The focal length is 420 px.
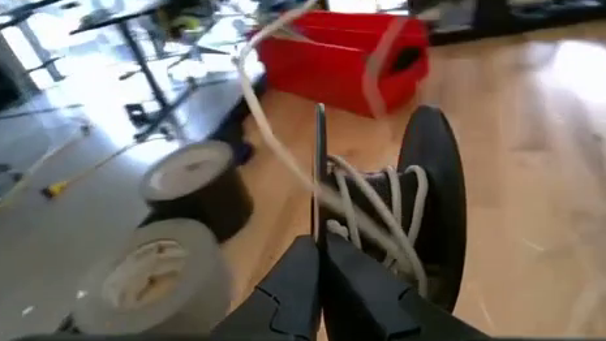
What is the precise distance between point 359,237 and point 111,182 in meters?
2.602

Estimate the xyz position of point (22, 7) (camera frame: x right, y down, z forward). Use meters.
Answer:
(-2.568, -1.500, 3.721)

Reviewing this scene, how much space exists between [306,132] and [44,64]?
169.75 inches

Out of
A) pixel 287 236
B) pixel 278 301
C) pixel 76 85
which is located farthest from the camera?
pixel 76 85

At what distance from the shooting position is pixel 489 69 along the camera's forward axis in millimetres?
591

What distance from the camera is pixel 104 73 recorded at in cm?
394.0

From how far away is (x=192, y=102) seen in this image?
124.19 inches

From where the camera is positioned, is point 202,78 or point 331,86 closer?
point 331,86

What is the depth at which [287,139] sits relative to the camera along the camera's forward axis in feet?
1.923

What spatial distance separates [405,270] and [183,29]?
3.651 meters

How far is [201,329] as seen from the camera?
1.114 feet

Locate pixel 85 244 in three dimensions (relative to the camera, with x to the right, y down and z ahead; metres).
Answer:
(-1.067, 0.361, 1.982)

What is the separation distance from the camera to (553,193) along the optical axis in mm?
381

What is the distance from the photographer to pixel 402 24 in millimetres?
562

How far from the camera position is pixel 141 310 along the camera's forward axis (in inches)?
12.87

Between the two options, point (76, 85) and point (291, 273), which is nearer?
point (291, 273)

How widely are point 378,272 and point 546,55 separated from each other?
0.614m

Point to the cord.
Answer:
[383, 236]
